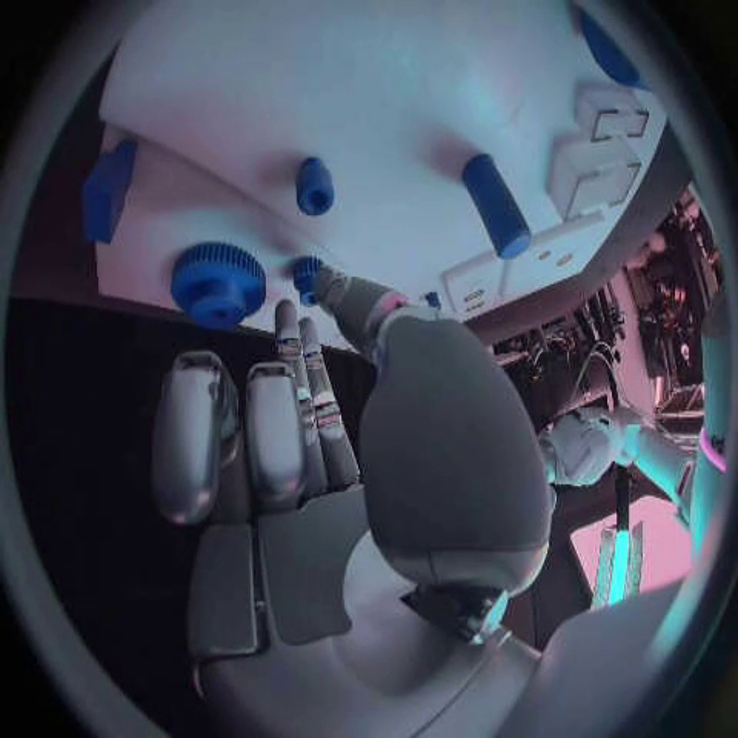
**Question:** Measure the point at (521, 197) to the point at (199, 285), straight line.
1. 198 mm
2. 339 mm
**Answer:** 1

**Question:** what depth is the point at (199, 285) at
1. 154 mm
2. 91 mm
3. 32 mm
4. 54 mm
**Answer:** 2

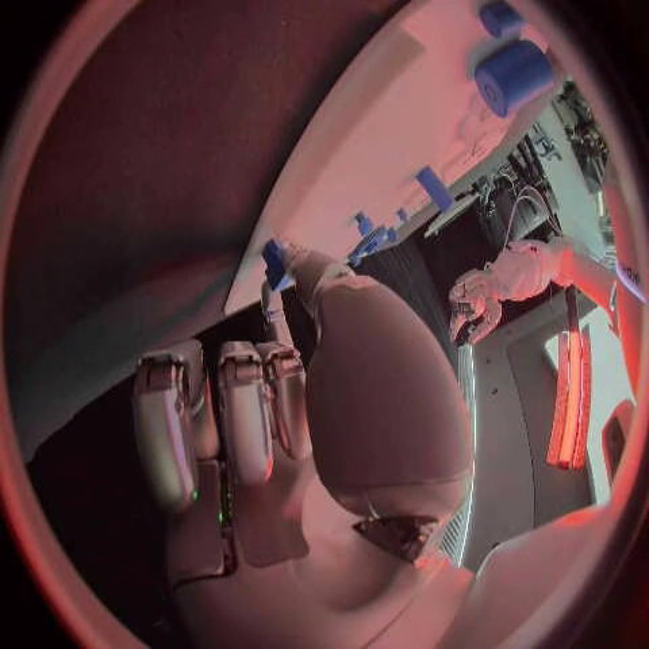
**Question:** Measure the point at (217, 249) to the point at (296, 135), straight line.
1. 175 mm
2. 74 mm
3. 114 mm
**Answer:** 2

**Question:** what depth is the point at (348, 148) at
1. 360 mm
2. 122 mm
3. 71 mm
4. 209 mm
**Answer:** 3

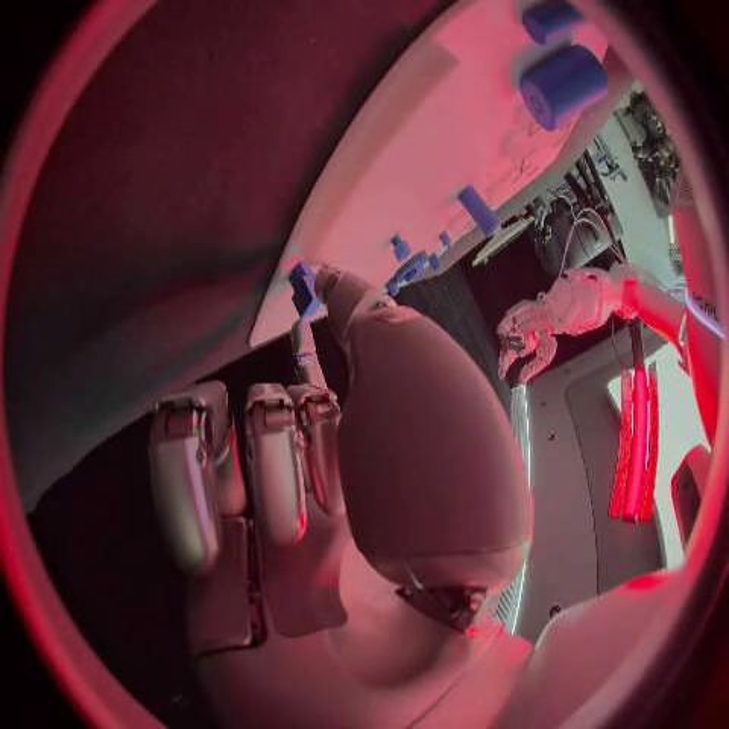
**Question:** Measure the point at (451, 190) to the point at (231, 265), straight line.
1. 160 mm
2. 284 mm
3. 505 mm
**Answer:** 1

**Question:** what depth is the point at (231, 265) at
1. 98 mm
2. 61 mm
**Answer:** 1

